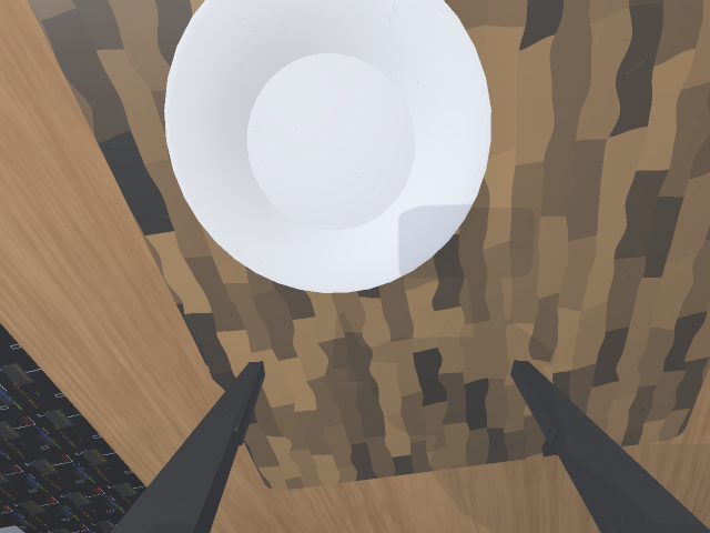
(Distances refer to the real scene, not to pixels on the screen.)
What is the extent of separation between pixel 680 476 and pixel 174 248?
0.496 metres

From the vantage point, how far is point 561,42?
16.6 cm

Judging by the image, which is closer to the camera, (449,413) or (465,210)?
(465,210)

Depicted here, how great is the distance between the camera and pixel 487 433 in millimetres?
292

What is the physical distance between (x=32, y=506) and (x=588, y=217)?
95.77 inches

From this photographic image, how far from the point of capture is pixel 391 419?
282 mm

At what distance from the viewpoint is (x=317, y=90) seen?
0.169 metres

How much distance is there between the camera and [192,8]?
15.6 cm

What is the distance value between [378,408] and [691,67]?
0.286 metres

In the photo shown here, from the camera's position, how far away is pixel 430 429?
0.288m

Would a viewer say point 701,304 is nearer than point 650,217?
No

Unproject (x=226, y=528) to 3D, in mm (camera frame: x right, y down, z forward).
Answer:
(-134, 273, 350)

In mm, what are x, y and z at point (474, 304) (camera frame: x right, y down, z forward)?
(83, 27, 233)

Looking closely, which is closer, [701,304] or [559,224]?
[559,224]

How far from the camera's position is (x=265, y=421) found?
11.01 inches

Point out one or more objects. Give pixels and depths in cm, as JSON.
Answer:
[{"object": "plate", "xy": [328, 134], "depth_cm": 17.8}]

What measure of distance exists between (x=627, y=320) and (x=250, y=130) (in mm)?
282

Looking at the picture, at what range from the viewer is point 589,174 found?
195 millimetres
